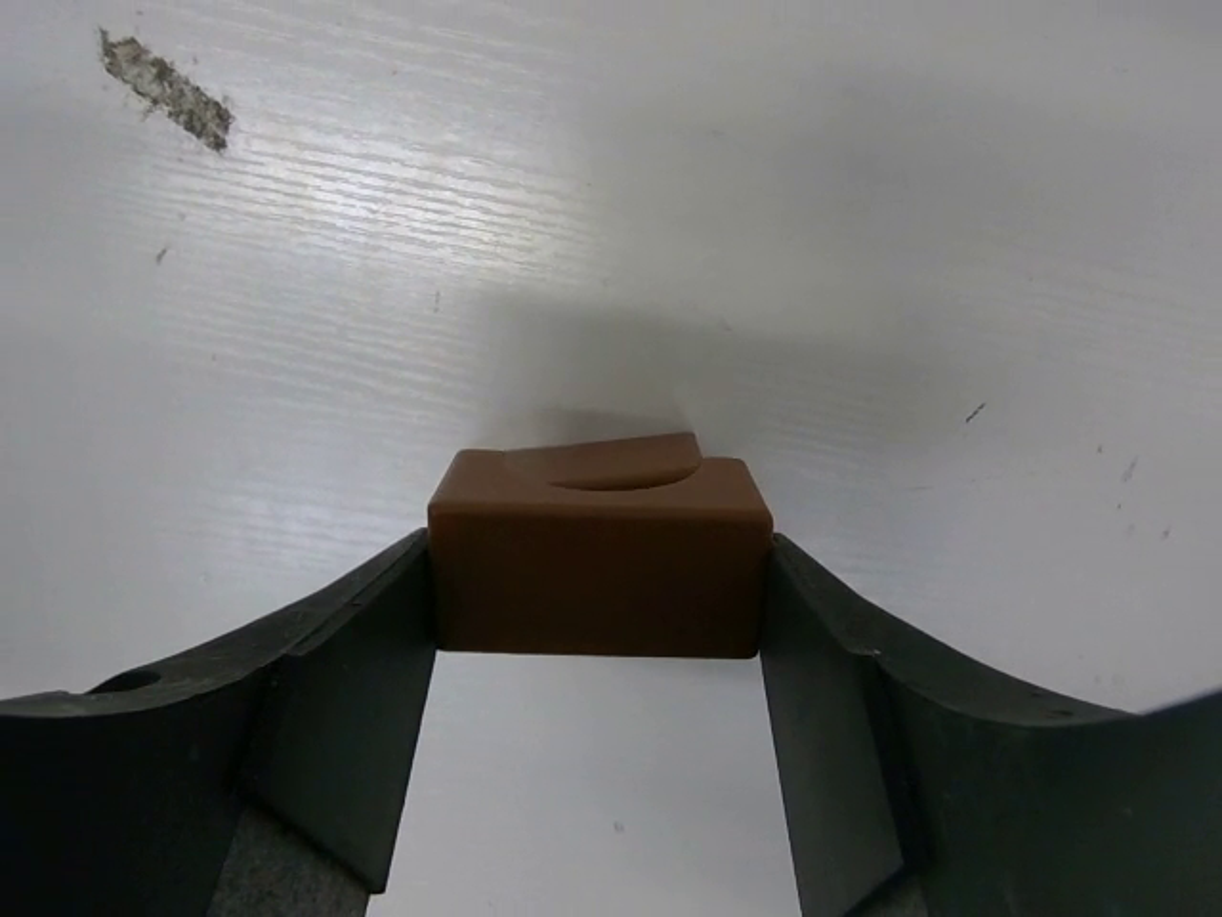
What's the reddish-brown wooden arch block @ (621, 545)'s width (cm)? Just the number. 5.9
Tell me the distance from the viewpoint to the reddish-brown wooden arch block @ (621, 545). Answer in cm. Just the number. 12.9
